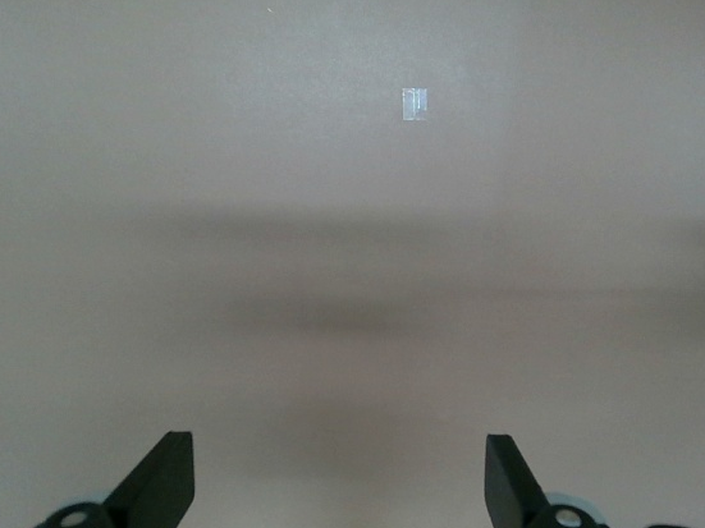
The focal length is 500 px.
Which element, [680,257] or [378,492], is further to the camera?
[378,492]

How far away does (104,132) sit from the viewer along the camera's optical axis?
49.1cm

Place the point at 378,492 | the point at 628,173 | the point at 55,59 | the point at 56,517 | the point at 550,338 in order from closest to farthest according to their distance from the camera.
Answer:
the point at 56,517, the point at 55,59, the point at 628,173, the point at 550,338, the point at 378,492

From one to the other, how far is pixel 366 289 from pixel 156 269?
22.3cm

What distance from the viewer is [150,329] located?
54.8 cm

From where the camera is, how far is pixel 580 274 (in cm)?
53.9

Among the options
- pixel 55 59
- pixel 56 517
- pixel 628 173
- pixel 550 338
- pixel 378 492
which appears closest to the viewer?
pixel 56 517

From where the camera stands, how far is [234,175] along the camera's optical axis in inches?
19.83

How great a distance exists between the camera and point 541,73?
481mm

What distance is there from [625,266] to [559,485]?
28.7 centimetres

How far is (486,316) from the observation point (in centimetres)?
55.1

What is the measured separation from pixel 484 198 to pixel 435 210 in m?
0.053

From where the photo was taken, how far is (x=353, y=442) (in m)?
0.590

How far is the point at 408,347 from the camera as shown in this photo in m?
0.559

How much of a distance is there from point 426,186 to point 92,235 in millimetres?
348

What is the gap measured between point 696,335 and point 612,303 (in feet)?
0.378

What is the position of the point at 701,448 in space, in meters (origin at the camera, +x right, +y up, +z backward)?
(0.433, -0.229, -0.596)

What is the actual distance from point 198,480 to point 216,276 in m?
0.255

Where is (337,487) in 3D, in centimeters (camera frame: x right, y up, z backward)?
(-1.8, -27.2, -60.6)

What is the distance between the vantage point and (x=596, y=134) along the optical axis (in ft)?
1.633

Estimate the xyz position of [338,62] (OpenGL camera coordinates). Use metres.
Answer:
(-0.013, 0.196, -0.476)

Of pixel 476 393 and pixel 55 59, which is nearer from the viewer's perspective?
pixel 55 59

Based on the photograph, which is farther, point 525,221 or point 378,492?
point 378,492
